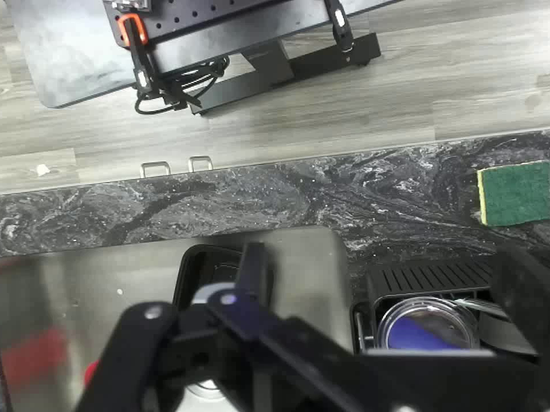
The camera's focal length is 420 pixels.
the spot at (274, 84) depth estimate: 1.38m
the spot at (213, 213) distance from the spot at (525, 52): 1.21m
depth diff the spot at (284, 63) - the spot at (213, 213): 0.66m
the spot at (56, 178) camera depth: 1.63m
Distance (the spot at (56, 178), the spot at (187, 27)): 1.28m
